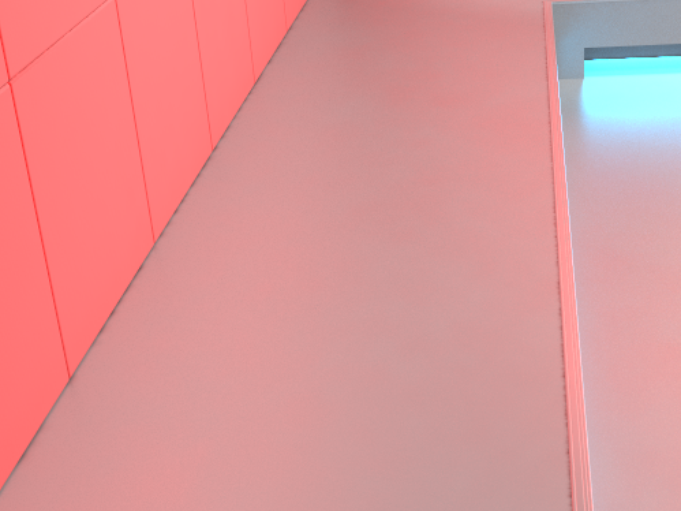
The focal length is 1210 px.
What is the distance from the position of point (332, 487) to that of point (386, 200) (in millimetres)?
958

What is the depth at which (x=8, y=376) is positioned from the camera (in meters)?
1.70

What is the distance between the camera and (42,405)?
182 cm

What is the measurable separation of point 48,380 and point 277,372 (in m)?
0.35

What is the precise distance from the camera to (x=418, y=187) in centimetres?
253

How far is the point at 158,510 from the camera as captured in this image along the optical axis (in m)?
1.61

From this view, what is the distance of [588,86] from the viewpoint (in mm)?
3782

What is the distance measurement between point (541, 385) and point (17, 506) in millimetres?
772

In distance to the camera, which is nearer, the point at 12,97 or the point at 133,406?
the point at 12,97

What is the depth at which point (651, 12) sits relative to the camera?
147 inches

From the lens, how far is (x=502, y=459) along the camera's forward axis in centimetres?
165

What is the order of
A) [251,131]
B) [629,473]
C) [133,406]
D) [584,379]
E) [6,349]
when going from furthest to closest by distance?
[251,131]
[584,379]
[629,473]
[133,406]
[6,349]

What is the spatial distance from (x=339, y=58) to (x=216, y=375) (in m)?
1.70

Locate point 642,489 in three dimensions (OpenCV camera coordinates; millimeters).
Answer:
(485, 376, 1975)

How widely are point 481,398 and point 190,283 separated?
657mm

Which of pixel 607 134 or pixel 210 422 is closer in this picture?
pixel 210 422

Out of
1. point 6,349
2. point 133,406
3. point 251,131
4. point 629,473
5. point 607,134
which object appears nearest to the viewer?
point 6,349

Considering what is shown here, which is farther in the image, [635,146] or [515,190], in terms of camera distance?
[635,146]

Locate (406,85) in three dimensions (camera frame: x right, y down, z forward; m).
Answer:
(0.17, -0.44, 3.15)

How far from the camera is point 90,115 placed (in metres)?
2.03

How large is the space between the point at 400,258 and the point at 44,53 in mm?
757

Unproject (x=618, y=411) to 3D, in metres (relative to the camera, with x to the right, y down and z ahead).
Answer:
(0.49, 0.28, 2.18)

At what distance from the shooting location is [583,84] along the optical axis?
3.81 m
